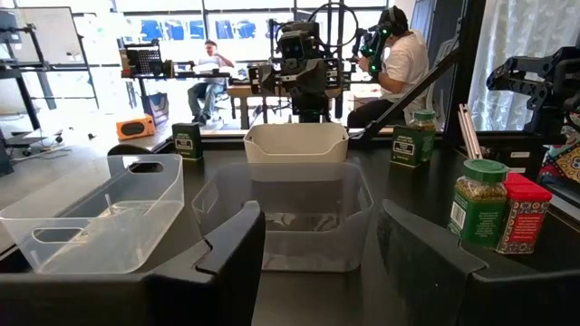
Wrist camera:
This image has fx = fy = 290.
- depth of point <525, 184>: 37 cm
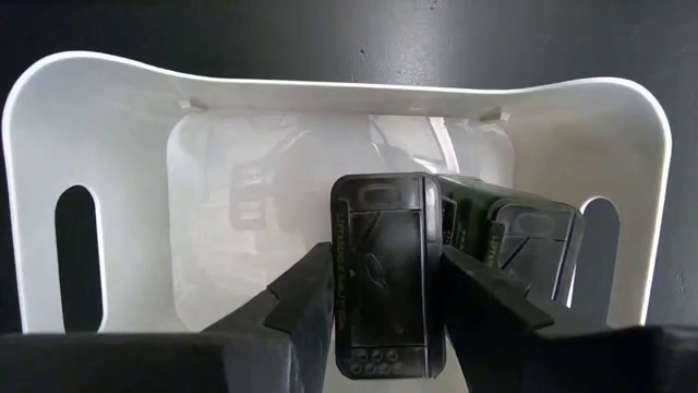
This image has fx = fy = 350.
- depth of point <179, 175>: 18 cm
